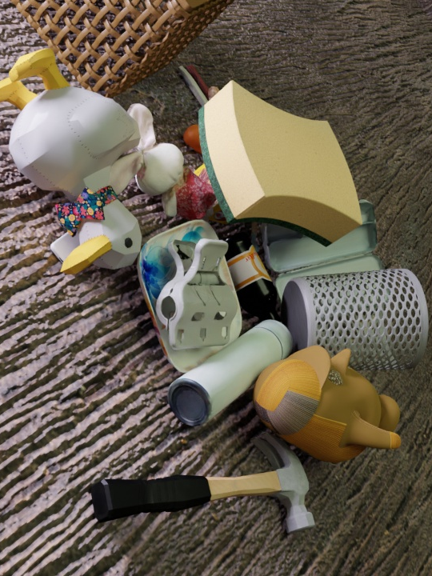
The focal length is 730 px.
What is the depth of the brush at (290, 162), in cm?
109.7
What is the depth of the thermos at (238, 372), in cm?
99.4
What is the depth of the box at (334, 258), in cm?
121.9
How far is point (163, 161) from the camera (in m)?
1.022
